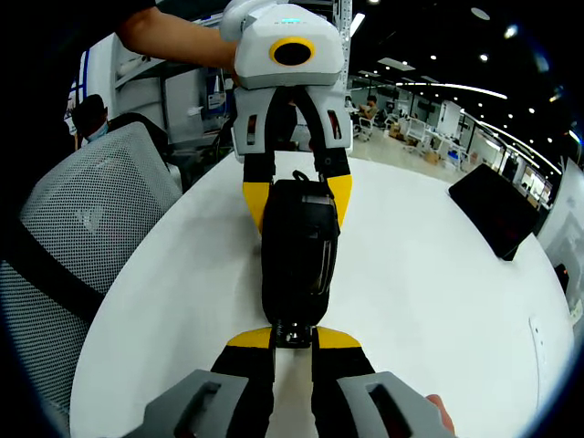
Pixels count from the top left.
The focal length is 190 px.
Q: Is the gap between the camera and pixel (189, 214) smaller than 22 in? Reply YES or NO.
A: YES
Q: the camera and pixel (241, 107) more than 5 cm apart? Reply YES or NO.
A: YES
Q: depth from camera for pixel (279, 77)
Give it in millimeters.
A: about 105 mm
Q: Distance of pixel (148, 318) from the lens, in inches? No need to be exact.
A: about 5 in
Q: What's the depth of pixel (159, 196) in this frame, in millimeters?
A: about 242 mm
